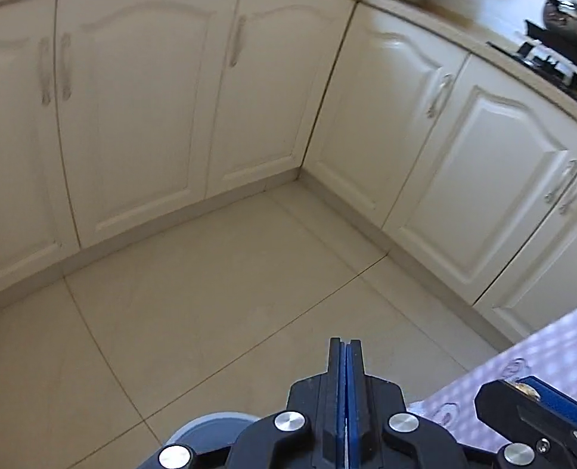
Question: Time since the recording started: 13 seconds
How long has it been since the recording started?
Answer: It has been 13 seconds since the recording started.

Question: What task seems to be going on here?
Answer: Unclear, no handling visible

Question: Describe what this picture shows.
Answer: A black gripper is seen in a kitchen with cream cabinets, a beige tiled floor and a checked cloth at the right edge.

Question: please estimate depth for the tiled floor seen at (199, 299)
Answer: I'd say 99.0 centimeters.

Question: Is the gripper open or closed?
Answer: The gripper looks closed.

